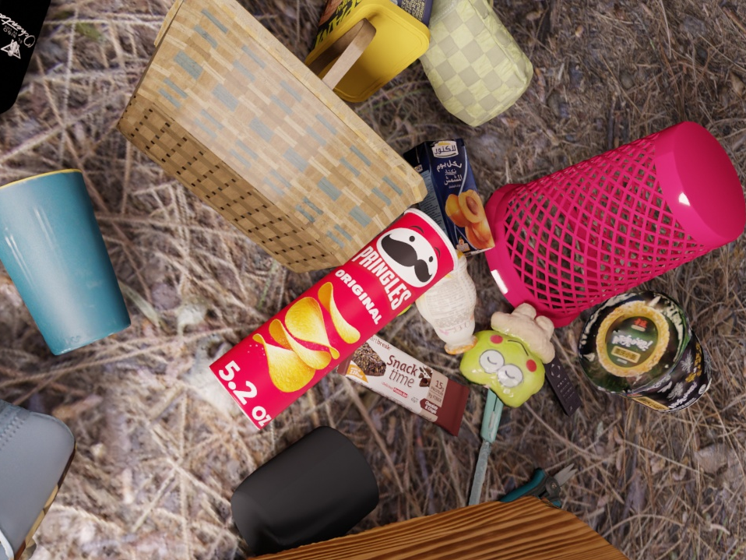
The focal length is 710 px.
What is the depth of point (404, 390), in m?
0.711
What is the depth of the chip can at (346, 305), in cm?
60.9
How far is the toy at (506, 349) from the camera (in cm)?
77.0
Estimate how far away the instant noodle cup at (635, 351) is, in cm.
86.9
